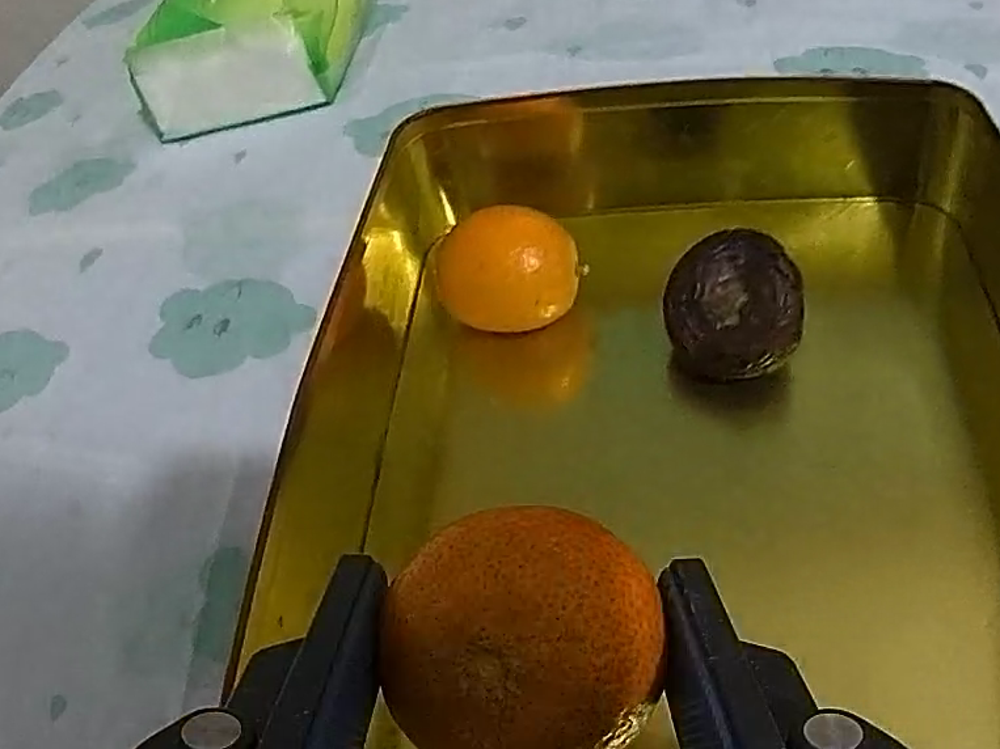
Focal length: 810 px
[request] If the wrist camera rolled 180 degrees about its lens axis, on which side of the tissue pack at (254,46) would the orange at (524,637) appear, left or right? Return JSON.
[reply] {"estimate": "left"}
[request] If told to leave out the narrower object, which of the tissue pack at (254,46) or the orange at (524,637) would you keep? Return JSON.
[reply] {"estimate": "the tissue pack"}
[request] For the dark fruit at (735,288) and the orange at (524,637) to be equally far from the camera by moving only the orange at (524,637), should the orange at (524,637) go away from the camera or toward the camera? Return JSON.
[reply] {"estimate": "away from the camera"}
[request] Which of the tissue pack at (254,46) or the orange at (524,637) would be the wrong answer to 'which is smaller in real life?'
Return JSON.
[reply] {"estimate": "the tissue pack"}
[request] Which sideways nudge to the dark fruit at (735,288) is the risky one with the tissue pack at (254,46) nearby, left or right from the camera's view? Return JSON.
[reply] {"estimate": "left"}
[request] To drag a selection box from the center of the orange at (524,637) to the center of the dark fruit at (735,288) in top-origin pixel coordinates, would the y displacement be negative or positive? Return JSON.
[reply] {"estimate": "negative"}
